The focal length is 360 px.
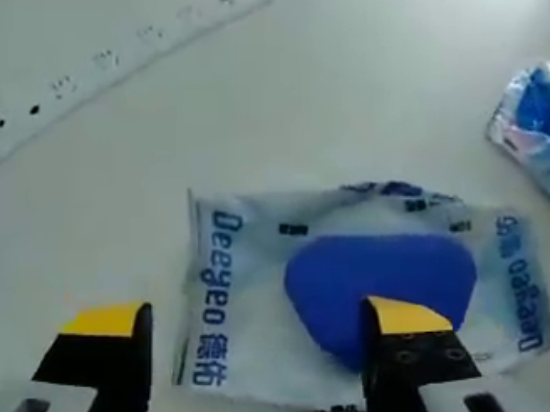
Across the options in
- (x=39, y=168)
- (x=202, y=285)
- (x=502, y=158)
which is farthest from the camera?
(x=502, y=158)

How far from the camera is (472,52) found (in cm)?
28.6

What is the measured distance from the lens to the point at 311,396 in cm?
15.4

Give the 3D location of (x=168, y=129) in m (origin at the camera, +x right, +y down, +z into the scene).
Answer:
(-0.071, -0.050, 0.227)

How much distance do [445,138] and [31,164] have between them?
301 mm

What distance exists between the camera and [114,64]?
249 millimetres

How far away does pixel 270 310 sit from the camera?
17.5 centimetres

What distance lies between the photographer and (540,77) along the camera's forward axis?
10.23 inches

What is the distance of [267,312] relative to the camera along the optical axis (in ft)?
0.57

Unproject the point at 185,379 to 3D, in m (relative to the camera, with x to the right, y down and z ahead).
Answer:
(-0.041, 0.086, 0.155)

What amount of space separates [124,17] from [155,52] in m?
0.07

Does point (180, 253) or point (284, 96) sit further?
point (284, 96)

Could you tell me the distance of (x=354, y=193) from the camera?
203 mm

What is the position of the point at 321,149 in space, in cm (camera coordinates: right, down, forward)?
(3.0, -3.6, 22.8)

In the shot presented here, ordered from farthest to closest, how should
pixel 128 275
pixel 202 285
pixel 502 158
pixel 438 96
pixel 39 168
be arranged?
pixel 438 96 > pixel 502 158 > pixel 39 168 > pixel 128 275 > pixel 202 285

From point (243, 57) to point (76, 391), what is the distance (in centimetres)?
25.2

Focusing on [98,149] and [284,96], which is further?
[284,96]

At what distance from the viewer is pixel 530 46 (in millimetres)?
308

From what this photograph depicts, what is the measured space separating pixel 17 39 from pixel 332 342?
15.00 inches

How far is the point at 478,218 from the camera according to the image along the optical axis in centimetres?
20.3

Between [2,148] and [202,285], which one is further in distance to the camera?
[2,148]

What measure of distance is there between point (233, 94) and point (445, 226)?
0.17 meters

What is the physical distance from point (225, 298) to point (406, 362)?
10.9 cm
